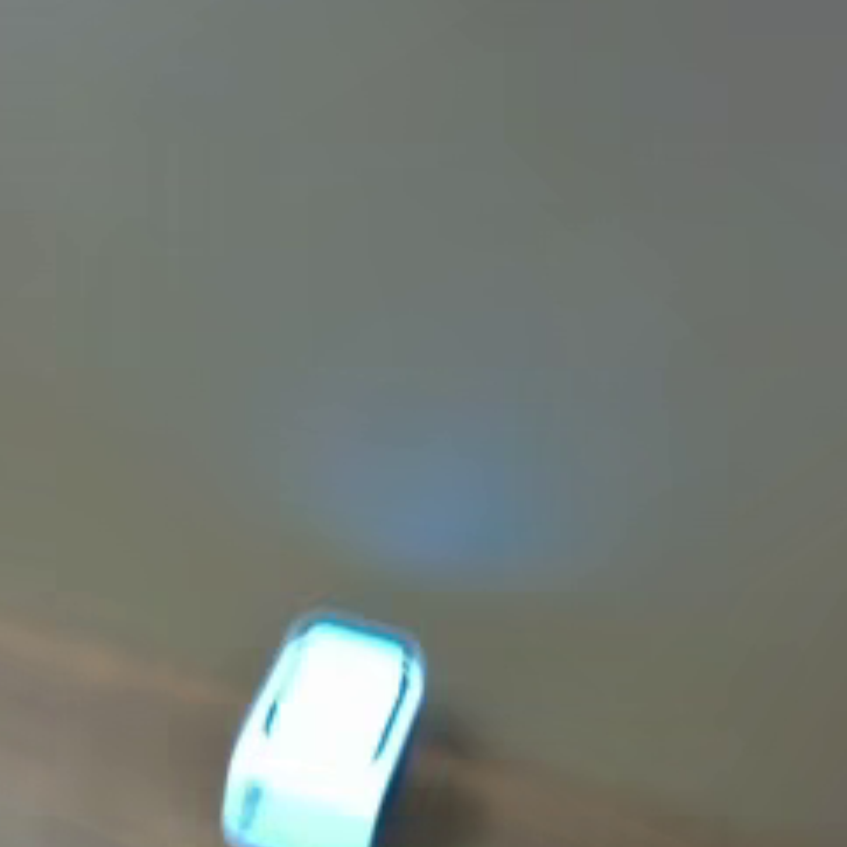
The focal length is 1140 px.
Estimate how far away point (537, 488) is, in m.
0.677
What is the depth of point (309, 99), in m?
0.630
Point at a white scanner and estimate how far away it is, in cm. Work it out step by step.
Pixel: (337, 701)
Endpoints: (247, 720), (397, 770)
Apparent size = √((397 - 247)² + (770 - 720)²) = 158 px
Physical size ≈ 9.2 cm
Distance = focal length × physical size / apparent size = 1140 × 9.2 / 158 = 66.4 cm
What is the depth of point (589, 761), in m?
0.740
